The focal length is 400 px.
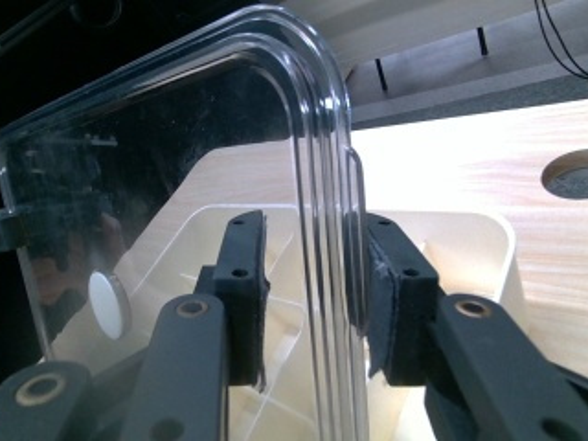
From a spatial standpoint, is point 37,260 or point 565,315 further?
point 37,260

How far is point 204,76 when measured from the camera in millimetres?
142

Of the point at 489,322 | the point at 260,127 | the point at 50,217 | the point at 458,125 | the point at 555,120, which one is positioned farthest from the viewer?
the point at 458,125

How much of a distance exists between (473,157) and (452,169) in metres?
0.020

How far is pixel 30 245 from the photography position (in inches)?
11.14

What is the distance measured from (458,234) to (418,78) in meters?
1.673

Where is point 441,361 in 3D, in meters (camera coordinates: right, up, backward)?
(0.025, -0.024, -0.069)

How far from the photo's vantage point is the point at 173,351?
5.7 cm

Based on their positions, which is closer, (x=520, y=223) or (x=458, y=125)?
(x=520, y=223)

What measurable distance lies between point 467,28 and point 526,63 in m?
0.235

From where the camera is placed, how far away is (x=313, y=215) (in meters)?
0.092

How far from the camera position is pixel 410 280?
0.075 m

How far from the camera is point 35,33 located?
3.769 feet

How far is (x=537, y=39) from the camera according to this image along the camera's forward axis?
1.462 metres

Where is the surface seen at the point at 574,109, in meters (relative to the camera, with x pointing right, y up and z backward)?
(0.225, 0.090, -0.331)

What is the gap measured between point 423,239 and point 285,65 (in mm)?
192

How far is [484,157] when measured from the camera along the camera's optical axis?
34.9cm

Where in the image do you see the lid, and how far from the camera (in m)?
(188, 166), 0.177 m
